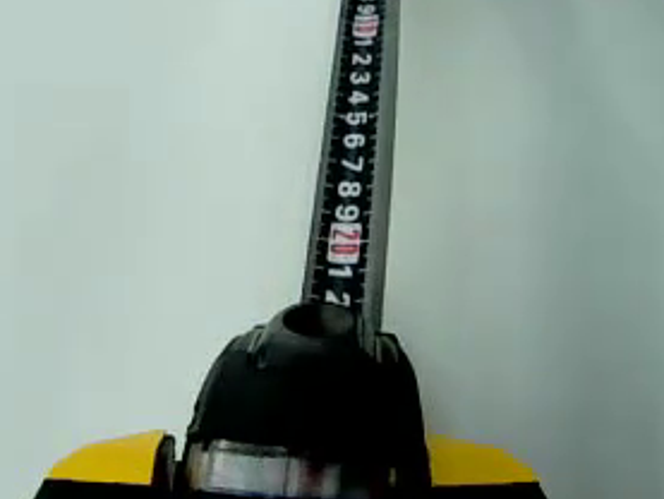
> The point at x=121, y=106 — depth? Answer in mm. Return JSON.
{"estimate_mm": 211}
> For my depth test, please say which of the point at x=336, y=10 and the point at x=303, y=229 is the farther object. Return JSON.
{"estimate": "point at x=336, y=10"}
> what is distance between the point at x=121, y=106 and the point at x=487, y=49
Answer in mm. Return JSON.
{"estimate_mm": 175}
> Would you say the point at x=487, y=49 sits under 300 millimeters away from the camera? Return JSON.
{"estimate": true}
